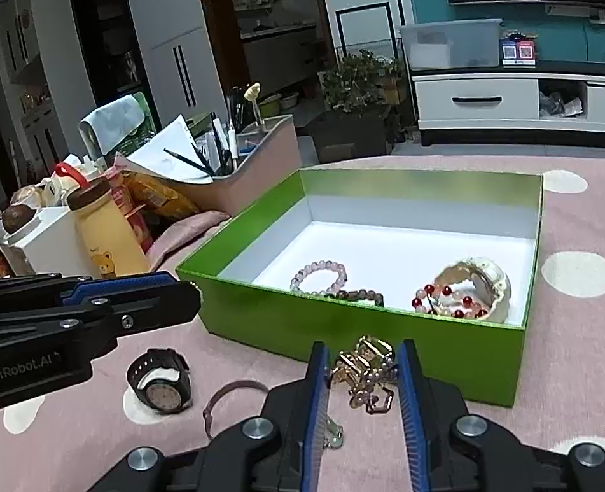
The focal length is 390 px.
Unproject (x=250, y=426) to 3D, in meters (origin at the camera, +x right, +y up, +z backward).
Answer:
(-0.013, -0.040, -0.081)

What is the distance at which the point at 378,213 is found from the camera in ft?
1.401

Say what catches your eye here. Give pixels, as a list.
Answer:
- tangled gold chain bracelet [366, 368]

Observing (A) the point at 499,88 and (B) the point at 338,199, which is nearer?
(B) the point at 338,199

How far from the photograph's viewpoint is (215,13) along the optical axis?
7.743 ft

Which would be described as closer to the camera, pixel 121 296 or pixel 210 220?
pixel 121 296

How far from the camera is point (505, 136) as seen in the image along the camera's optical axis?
164.7 cm

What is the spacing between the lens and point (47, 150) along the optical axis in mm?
3414

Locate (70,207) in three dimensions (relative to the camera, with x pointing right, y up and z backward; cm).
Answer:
(-29.2, 4.7, -42.6)

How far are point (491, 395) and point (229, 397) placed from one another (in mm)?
191

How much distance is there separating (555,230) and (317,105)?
3.303 meters

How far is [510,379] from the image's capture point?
193 mm

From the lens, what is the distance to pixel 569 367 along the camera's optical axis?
0.213m

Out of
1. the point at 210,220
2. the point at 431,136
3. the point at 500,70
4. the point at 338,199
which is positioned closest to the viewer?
the point at 338,199

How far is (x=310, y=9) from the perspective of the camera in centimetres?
357.7

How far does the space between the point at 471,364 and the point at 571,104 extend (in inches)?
72.61

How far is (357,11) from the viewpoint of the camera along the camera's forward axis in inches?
74.47

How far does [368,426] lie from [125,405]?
214mm
